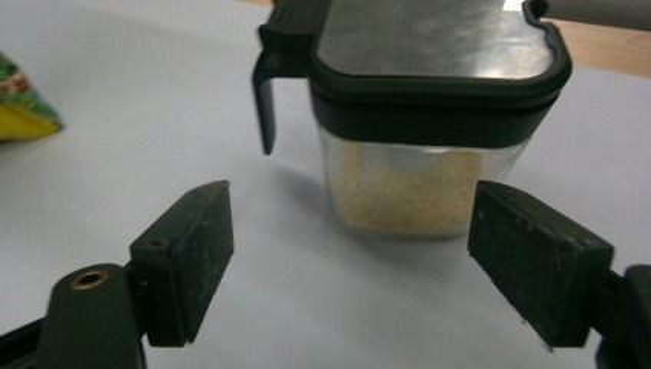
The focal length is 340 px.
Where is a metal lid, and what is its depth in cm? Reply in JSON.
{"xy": [467, 39], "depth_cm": 9.6}
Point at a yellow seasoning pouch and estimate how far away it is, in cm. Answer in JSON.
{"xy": [28, 119], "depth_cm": 20.7}
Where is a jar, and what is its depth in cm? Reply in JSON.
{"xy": [436, 74], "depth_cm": 8.9}
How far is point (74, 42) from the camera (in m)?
0.283
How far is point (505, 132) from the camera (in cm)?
9.4
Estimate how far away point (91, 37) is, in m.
0.285
